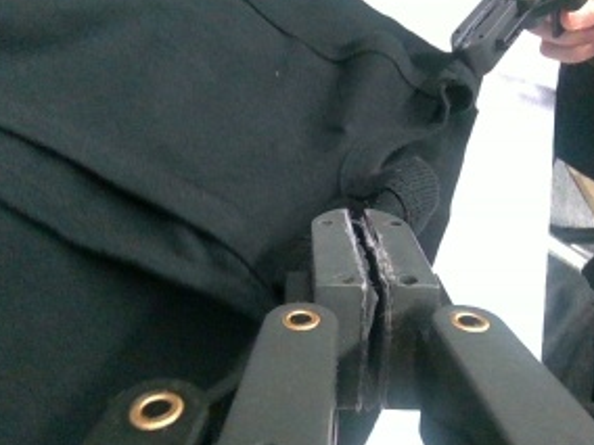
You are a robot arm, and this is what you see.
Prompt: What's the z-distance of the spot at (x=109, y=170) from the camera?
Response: About 17.3 centimetres from the camera.

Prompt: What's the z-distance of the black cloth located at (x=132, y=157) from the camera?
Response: About 18.0 centimetres from the camera.

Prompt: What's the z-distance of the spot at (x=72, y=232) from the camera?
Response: About 15.4 centimetres from the camera.

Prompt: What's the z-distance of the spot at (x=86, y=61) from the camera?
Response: About 20.8 centimetres from the camera.

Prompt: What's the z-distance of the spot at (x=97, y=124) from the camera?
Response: About 18.6 centimetres from the camera.

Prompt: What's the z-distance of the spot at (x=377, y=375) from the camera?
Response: About 8.6 centimetres from the camera.

